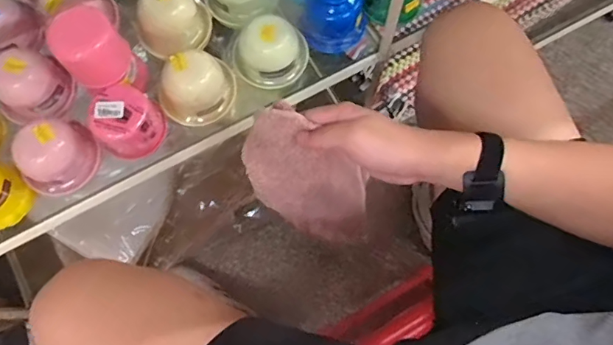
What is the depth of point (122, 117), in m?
0.527
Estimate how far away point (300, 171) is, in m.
0.521
